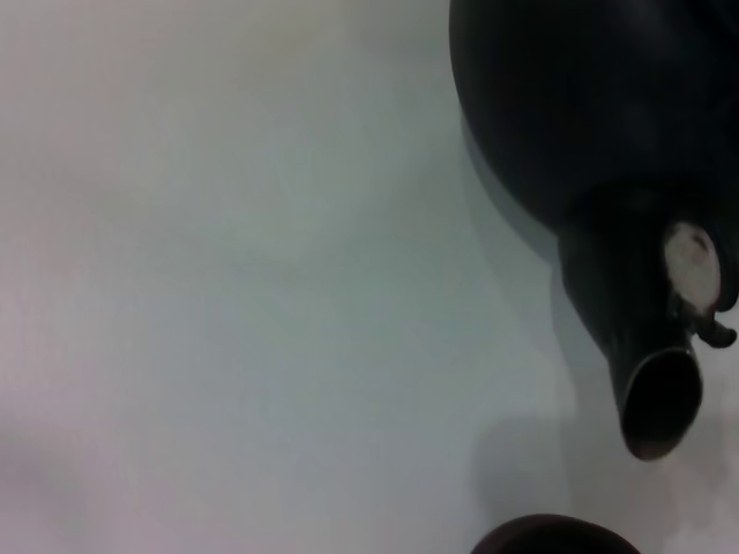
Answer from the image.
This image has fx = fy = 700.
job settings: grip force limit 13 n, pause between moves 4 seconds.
<question>For this image, determine the depth of the surface at (455, 438). I need it in centimeters.</question>
<answer>19.3 cm.</answer>
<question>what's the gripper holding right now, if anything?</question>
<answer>nothing that can be seen</answer>
<question>How do the spout located at (651, 381) and the surface at (358, 503) compare, which is closer to the camera?</question>
<answer>Pretty sure it's the spout located at (651, 381).</answer>
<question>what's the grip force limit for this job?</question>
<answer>13 n</answer>
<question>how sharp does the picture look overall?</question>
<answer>it's a bit soft and grainy, with little detail in the dark areas.</answer>
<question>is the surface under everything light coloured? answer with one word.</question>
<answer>yes</answer>
